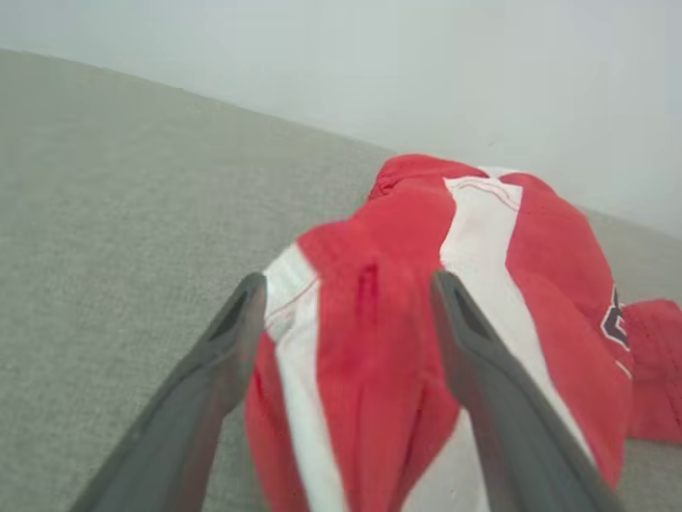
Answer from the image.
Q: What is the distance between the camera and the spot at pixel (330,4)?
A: 46.9 cm
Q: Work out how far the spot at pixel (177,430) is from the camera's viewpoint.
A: 6.5 cm
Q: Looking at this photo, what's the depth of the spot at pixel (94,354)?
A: 14.9 cm
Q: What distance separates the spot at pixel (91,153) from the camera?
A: 23.8 cm
